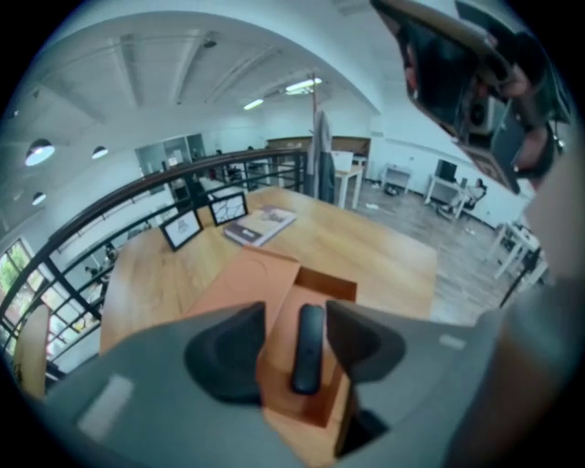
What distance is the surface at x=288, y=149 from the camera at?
The z-distance from the camera to the surface at x=288, y=149 is 49.5 inches.
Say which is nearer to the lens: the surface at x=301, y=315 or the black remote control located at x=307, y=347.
Comparing the surface at x=301, y=315 and the black remote control located at x=307, y=347, the smaller distance from the camera belongs to the black remote control located at x=307, y=347.
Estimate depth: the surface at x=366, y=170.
The surface at x=366, y=170 has a depth from the camera of 155.6 inches.
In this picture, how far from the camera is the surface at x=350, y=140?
The distance from the camera to the surface at x=350, y=140 is 151.3 inches.
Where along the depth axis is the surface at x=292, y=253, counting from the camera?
The depth of the surface at x=292, y=253 is 15.3 inches.
